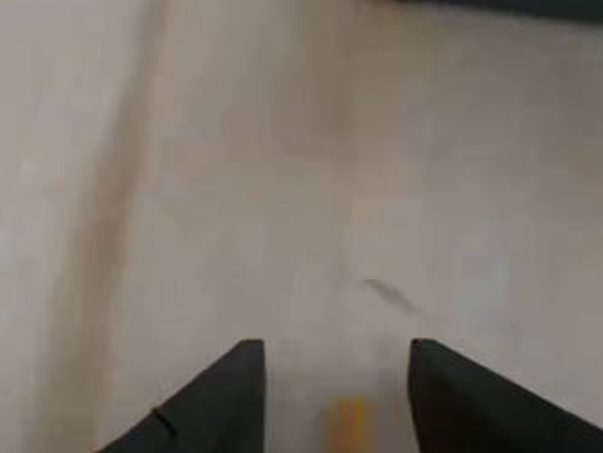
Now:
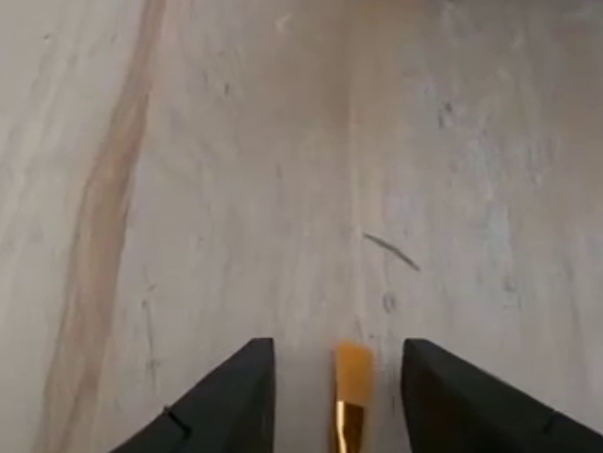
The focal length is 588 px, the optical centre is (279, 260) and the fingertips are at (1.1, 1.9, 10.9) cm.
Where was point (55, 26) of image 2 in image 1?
[50, 45]
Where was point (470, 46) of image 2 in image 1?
[475, 81]
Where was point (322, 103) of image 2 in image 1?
[323, 136]
